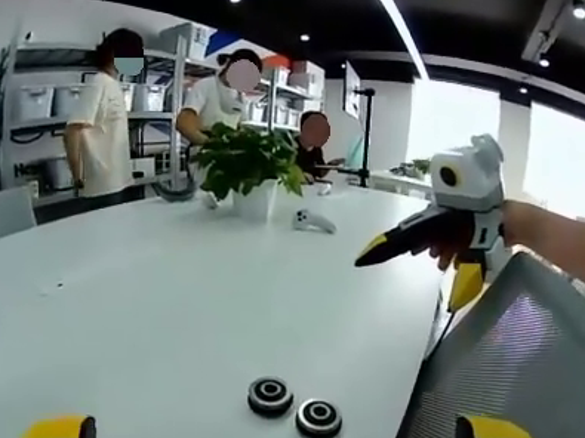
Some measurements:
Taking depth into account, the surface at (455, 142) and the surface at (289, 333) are 220 inches apart.
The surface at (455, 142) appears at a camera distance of 194 inches.
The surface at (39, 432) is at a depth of 2 inches.
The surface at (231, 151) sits 35 inches from the camera.
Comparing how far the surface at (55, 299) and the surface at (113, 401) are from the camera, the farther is the surface at (55, 299).
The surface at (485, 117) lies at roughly 183 inches from the camera.
